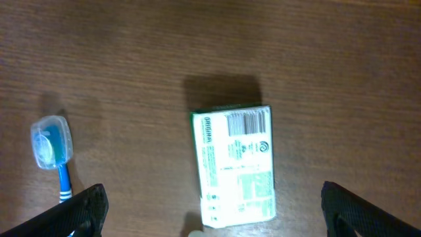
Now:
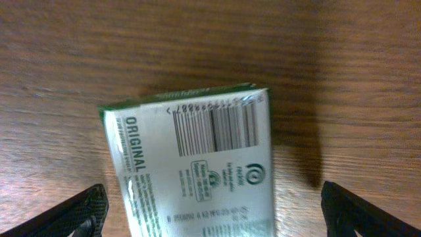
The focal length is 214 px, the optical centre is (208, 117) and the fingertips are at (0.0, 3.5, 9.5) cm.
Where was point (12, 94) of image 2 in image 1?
[131, 104]
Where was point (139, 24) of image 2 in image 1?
[203, 71]
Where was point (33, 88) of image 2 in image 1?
[143, 102]
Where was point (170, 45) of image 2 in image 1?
[219, 81]
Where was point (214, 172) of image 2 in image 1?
[244, 145]
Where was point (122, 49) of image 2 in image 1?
[193, 83]
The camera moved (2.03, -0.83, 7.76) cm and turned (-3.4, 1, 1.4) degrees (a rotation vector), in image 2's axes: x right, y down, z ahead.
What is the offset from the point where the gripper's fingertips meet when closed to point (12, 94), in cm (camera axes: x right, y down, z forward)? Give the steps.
Match in image 1: (131, 104)
Lens distortion: small
With the camera's turn undone = (131, 104) rotated by (3.4, -1, -1.4) degrees = (126, 93)
Disparity in x = 126 - 12 = 114 px
Pixels from centre = 126 - 208 = -82 px
Depth = (focal length * move right - pixels from centre * move ahead) / disparity = (214 * 2.03 - (-82) * 7.76) / 114 = (434.42 - (-636.32)) / 114 = 1070.74 / 114 = 9.4 cm
Right of the camera = (x - centre x) * depth / focal length = (12 - 208) * 9.4 / 214 = -8.6 cm
Down from the camera = (y - centre y) * depth / focal length = (94 - 117) * 9.4 / 214 = -1.0 cm
Offset = (right, down, depth) - fingertips = (-8.6, -1.0, 9.4) - (0.0, 3.5, 9.5) = (-8.6, -4.5, -0.1) cm
Is that point where the fingertips would close? no
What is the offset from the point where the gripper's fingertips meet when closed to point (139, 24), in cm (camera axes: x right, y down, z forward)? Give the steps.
Match in image 1: (203, 71)
Lens distortion: small
With the camera's turn undone = (203, 71) rotated by (3.4, -1, -1.4) degrees = (198, 58)
Disparity in x = 198 - 139 = 59 px
Pixels from centre = 198 - 208 = -10 px
Depth = (focal length * move right - pixels from centre * move ahead) / disparity = (214 * 2.03 - (-10) * 7.76) / 59 = (434.42 - (-77.6)) / 59 = 512.02 / 59 = 8.7 cm
Right of the camera = (x - centre x) * depth / focal length = (139 - 208) * 8.7 / 214 = -2.8 cm
Down from the camera = (y - centre y) * depth / focal length = (24 - 117) * 8.7 / 214 = -3.8 cm
Offset = (right, down, depth) - fingertips = (-2.8, -3.8, 8.7) - (0.0, 3.5, 9.5) = (-2.8, -7.3, -0.8) cm
Is that point where the fingertips would close? no
